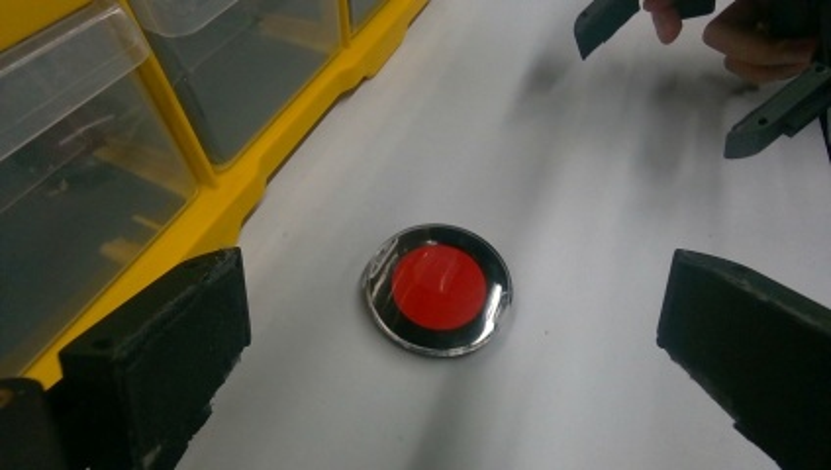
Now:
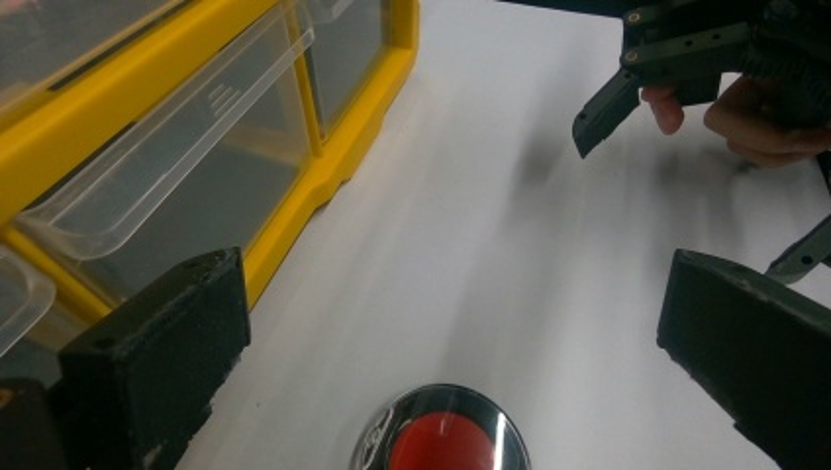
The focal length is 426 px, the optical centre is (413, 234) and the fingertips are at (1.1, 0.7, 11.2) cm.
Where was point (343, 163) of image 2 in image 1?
[368, 56]
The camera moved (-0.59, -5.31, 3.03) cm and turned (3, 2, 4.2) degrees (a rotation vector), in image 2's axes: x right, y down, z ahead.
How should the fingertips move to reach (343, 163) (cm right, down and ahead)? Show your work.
Match in image 1: (368, 56)
Lens distortion: small
Corrected for the turn = (368, 56) rotated by (-3, -2, -4.2) degrees = (342, 85)
Disparity in y = 85 - 163 = -78 px
Pixels from centre = 85 - 234 = -149 px
Depth = (focal length * move down - pixels from centre * move ahead) / disparity = (426 * (-5.31) - (-149) * 3.03) / (-78) = (-2262.06 - (-451.47)) / (-78) = -1810.59 / (-78) = 23.2 cm
Right of the camera = (x - centre x) * depth / focal length = (343 - 413) * 23.2 / 426 = -3.8 cm
Down from the camera = (y - centre y) * depth / focal length = (163 - 234) * 23.2 / 426 = -3.9 cm
Offset = (right, down, depth) - fingertips = (-3.8, -3.9, 23.2) - (1.1, 0.7, 11.2) = (-4.9, -4.6, 12.0) cm
Would closing now pinch that exact spot? no
